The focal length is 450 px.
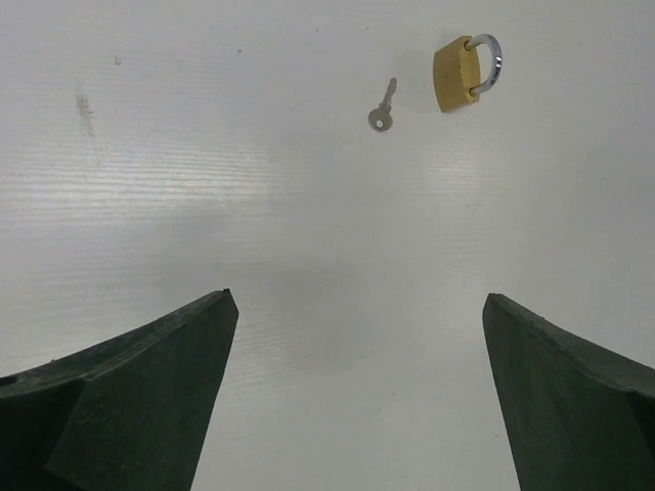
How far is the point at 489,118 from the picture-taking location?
367 mm

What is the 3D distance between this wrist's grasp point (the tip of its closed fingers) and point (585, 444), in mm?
85

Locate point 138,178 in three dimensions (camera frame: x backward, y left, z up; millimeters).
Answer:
(-300, 121, 43)

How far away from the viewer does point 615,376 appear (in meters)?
0.072

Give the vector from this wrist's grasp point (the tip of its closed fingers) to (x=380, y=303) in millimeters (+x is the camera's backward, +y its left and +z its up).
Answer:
(-203, -31, -28)

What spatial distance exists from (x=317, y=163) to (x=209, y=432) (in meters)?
0.208

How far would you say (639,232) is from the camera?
42.5 cm

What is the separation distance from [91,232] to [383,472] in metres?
0.285

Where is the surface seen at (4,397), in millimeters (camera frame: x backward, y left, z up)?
(-65, 44, -21)

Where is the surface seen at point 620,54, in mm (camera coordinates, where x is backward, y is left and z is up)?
(-402, -285, 186)

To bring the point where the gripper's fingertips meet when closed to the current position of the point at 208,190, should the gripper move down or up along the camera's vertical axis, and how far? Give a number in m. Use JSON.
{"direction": "up", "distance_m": 0.055}

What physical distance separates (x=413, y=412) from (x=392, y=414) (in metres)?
0.020

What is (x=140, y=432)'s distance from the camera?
0.311ft

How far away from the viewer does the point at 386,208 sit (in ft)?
1.139

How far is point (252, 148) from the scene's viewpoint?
0.317 meters

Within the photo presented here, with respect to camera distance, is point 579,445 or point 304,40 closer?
point 579,445

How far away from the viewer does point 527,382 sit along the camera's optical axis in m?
0.101

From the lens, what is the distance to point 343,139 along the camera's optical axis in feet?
1.096

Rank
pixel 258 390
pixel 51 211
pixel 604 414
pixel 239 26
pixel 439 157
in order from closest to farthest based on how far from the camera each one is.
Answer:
1. pixel 604 414
2. pixel 51 211
3. pixel 239 26
4. pixel 258 390
5. pixel 439 157

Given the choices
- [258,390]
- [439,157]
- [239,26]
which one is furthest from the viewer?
[439,157]

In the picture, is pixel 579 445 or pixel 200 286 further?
pixel 200 286

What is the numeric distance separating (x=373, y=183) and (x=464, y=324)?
0.147 m

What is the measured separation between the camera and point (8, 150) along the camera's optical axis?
281 millimetres

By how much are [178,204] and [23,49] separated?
0.397 ft

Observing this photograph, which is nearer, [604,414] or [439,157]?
[604,414]

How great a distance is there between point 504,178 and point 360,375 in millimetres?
208

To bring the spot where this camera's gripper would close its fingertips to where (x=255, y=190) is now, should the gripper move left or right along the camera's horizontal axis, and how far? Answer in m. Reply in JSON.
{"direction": "left", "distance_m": 0.061}
